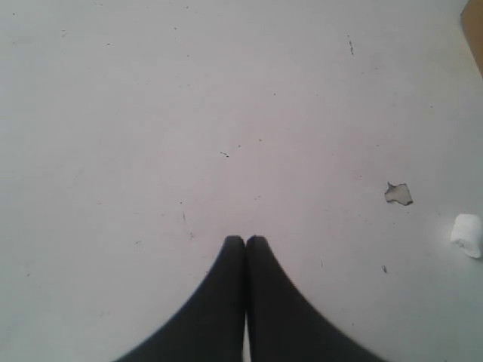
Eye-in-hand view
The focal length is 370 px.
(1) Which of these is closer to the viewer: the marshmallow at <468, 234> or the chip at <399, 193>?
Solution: the marshmallow
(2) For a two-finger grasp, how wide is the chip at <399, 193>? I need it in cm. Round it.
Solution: 2cm
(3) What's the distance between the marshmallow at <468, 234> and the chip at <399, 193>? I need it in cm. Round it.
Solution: 6cm
